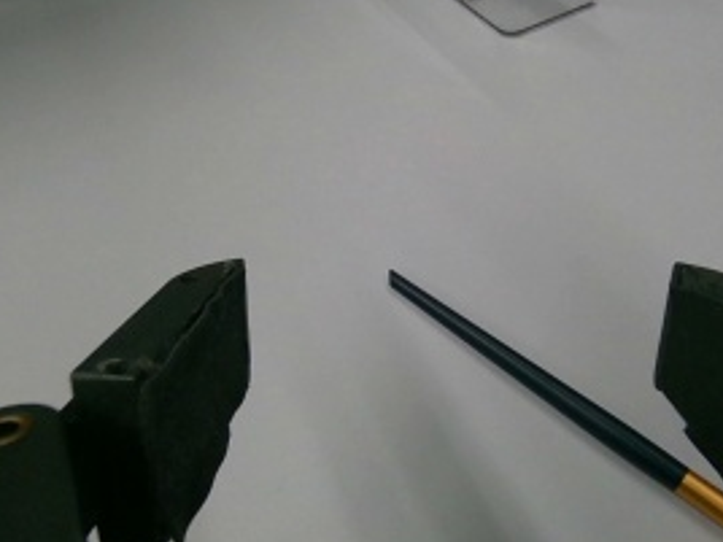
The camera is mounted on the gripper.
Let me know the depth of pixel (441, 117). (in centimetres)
roughly 25.6 cm
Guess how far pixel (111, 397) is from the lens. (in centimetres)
roughly 6.6 cm
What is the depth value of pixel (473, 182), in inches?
roughly 9.0 in
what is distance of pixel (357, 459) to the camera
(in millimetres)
roughly 172 mm
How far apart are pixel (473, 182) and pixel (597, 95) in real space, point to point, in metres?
roughly 0.075 m
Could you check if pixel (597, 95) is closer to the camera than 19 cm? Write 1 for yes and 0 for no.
0
